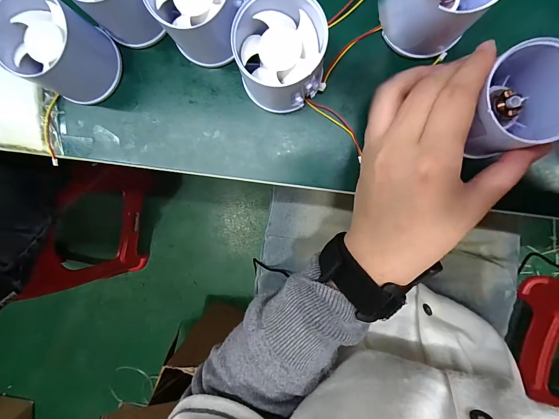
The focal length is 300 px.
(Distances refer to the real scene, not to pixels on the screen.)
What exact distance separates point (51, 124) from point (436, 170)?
0.257 metres

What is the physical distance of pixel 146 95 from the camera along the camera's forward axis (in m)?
0.214

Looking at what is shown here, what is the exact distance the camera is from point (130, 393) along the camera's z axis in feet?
3.466

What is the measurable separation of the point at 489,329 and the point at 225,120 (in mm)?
357

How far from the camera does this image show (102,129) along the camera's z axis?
0.709 ft

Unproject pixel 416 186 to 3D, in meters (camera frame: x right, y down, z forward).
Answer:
(0.068, -0.012, 0.154)

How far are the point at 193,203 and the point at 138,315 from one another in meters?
0.428

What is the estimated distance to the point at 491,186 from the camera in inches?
6.70

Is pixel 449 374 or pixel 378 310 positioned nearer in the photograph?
pixel 378 310

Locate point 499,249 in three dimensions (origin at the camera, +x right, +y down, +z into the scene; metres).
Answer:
(0.290, 0.053, 0.413)

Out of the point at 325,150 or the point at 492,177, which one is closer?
the point at 492,177

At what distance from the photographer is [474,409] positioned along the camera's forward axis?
19.8 centimetres

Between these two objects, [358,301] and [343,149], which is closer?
[358,301]

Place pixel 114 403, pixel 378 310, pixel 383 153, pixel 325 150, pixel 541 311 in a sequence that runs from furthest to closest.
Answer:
pixel 114 403 > pixel 541 311 > pixel 325 150 > pixel 378 310 > pixel 383 153

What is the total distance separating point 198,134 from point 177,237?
0.810 metres

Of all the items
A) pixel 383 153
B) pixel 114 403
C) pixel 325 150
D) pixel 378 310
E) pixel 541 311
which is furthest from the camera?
pixel 114 403

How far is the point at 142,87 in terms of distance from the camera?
8.45 inches

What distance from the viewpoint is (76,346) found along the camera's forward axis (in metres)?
1.039

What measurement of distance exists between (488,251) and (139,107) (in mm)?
442

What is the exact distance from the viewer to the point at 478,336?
33.5 cm

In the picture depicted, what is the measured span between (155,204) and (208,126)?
2.510ft

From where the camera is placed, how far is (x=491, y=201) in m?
0.173

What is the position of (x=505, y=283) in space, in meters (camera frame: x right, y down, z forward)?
(0.290, 0.096, 0.402)
